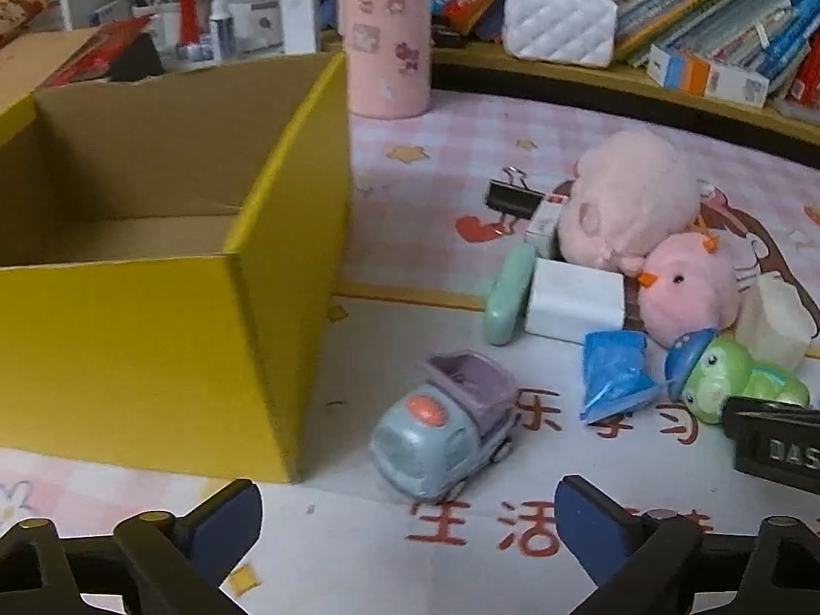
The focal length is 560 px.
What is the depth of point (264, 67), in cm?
31.6
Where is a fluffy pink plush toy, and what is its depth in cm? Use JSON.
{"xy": [688, 279], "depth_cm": 27.3}
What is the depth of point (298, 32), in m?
0.56
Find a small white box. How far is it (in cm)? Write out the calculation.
Location: (572, 300)
Edges: (530, 295), (625, 312)
Apparent size = √((625 - 530)² + (312 - 295)²) = 97 px
Real size ≈ 5.2 cm
Depth = focal length × real size / apparent size = 560 × 5.2 / 97 = 30.0 cm
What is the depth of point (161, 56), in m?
0.69
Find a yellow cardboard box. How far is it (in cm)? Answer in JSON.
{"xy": [110, 277], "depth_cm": 15.3}
